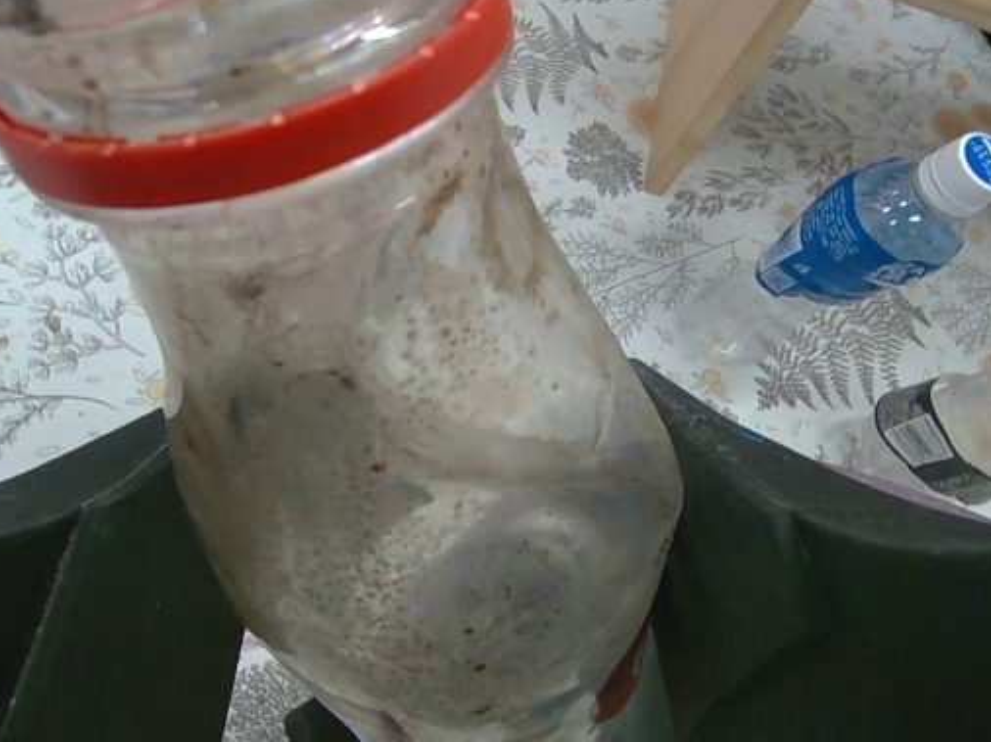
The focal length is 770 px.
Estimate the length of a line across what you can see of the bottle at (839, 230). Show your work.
Actual span ≈ 5.5 cm
Edge pixels: (822, 195), (872, 294)
Apparent span = sqrt((872 - 822)^2 + (294 - 195)^2) = 111 px
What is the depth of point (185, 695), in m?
0.094
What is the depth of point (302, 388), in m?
0.075
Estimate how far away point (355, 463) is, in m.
0.077
